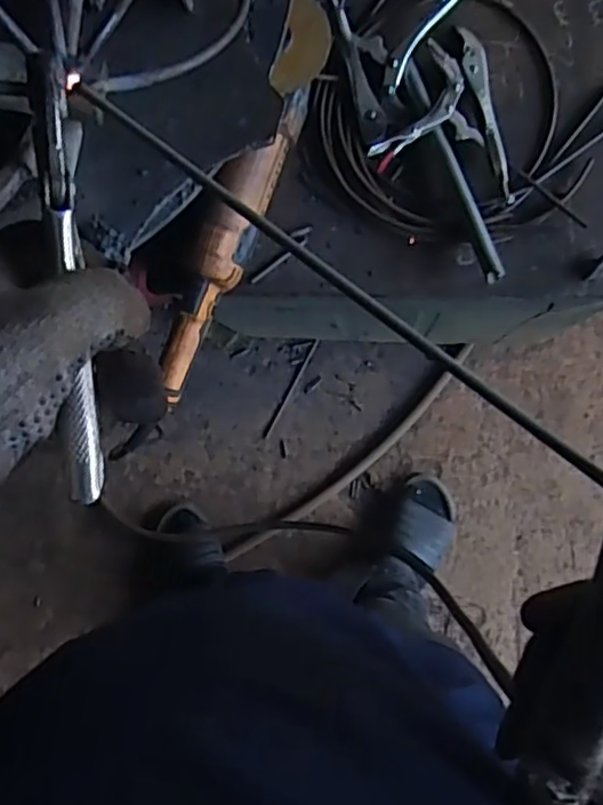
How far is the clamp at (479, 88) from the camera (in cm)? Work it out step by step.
Edges: (472, 33), (506, 201)
Physical size ~ 16.5 cm
Size in the image = sqrt((506 - 472)**2 + (201 - 33)**2) = 171 px
Focal length ~ 730 px
Depth = focal length * physical size / size in the image = 730 * 16.5 / 171 = 70.4 cm
